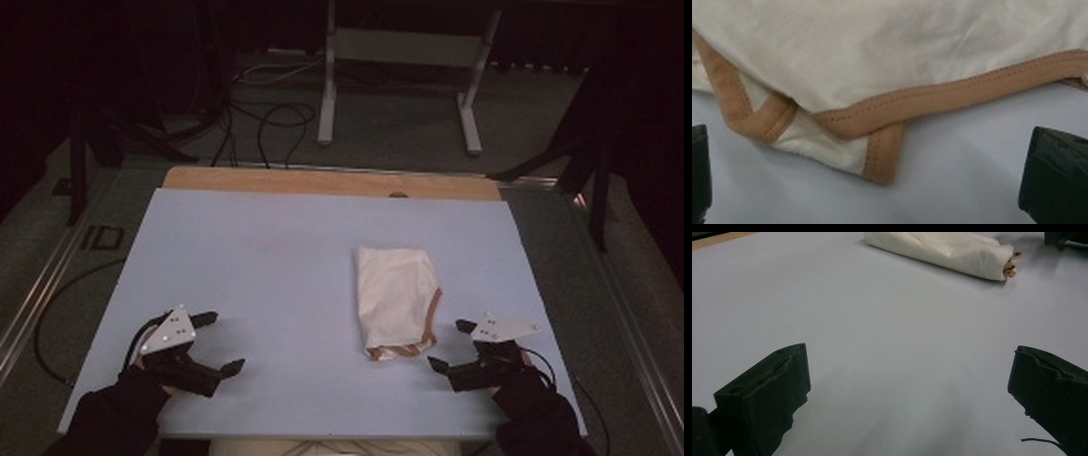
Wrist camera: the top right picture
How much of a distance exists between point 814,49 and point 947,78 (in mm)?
57

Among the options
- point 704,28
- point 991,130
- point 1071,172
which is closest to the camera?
point 1071,172

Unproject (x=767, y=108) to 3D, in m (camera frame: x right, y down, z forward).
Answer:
(-0.045, -0.001, 0.129)

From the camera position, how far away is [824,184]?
13.1 centimetres

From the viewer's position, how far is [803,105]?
0.418ft

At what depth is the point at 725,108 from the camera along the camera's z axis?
0.416 feet

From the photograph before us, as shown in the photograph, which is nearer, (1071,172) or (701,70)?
(1071,172)

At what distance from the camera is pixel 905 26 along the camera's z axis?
15.3cm

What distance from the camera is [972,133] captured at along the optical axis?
0.15 meters

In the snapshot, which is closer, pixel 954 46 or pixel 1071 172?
pixel 1071 172

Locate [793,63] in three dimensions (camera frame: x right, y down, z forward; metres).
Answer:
(-0.036, -0.018, 0.133)

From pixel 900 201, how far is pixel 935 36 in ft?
0.23

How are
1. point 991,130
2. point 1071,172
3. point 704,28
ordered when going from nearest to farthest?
point 1071,172 < point 704,28 < point 991,130

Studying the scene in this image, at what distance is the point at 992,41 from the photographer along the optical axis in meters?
0.17

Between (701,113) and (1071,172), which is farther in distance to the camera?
(701,113)

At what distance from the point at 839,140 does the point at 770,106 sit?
0.03 metres

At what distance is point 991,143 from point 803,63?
0.08 metres

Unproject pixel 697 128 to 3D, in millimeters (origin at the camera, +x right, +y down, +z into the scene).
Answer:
(-46, 4, 83)

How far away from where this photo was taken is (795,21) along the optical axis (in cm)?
14.1

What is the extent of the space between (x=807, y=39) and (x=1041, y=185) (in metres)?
0.09

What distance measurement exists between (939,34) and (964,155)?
2.05 inches

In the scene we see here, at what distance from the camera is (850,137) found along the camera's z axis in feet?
0.43

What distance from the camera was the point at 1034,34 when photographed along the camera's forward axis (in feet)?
0.60
